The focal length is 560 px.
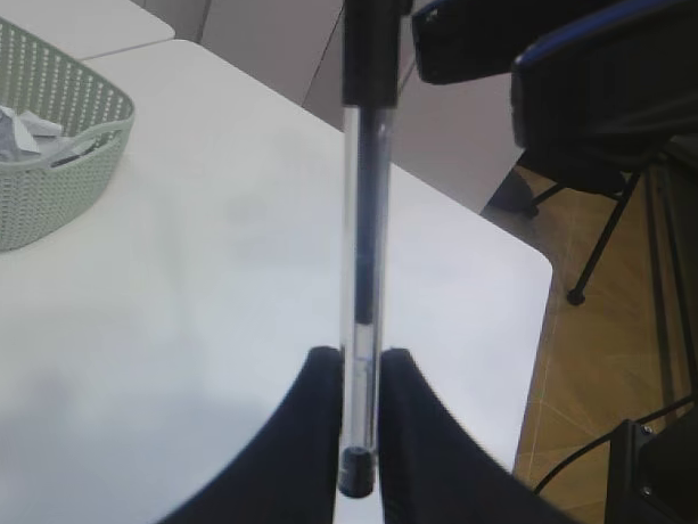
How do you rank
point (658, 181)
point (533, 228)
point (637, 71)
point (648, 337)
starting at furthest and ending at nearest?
point (658, 181), point (533, 228), point (648, 337), point (637, 71)

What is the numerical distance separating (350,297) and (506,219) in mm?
2574

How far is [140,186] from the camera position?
516 millimetres

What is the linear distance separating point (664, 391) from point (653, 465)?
1829 mm

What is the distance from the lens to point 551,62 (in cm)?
13.1

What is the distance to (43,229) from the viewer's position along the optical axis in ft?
1.36

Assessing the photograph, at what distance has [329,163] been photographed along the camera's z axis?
681mm

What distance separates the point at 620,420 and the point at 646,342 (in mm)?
556

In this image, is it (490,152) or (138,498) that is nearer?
(138,498)

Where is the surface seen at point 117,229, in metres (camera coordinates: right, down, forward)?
(-0.192, -0.027, 0.467)

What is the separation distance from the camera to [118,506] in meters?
0.32

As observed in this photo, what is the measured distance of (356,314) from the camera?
0.11m

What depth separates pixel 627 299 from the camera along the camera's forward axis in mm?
2456

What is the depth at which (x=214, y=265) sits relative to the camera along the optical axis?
479 mm

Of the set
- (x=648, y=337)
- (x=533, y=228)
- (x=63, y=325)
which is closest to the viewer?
(x=63, y=325)

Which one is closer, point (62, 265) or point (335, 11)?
point (62, 265)

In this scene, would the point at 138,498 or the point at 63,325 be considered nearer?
the point at 138,498

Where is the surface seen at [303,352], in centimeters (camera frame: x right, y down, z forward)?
(-3.6, 7.2, 45.0)

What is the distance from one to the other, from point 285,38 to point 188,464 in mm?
1697

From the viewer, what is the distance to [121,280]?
1.411 feet

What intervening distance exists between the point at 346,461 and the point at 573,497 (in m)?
1.65

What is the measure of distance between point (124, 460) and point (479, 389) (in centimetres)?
29.7

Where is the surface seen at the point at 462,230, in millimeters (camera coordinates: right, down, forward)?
(141, -39, 692)
